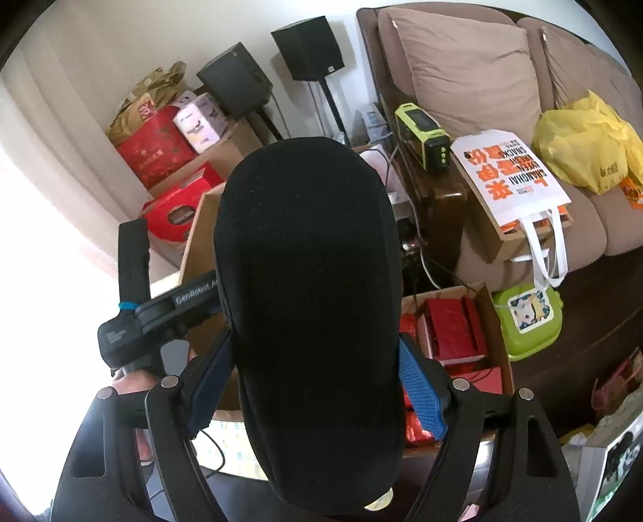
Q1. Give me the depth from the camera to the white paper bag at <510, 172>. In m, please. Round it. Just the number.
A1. 0.40

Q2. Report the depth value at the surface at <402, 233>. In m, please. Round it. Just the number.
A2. 0.56

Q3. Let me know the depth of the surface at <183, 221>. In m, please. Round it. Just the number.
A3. 0.74

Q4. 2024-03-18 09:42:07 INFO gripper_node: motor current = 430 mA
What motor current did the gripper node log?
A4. The gripper node logged a motor current of 430 mA.

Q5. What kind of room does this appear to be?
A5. A cluttered living room

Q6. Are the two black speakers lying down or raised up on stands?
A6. They are raised up on stands.

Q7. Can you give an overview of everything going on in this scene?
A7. A gripper with a long black padded part in the middle is held over a cluttered room, with part of a hand visible at the left. Behind it are a brown sofa with cushions and bags, two black speakers on stands, and piles of boxes, many of them red. Bright light comes through a pale curtain on the left.

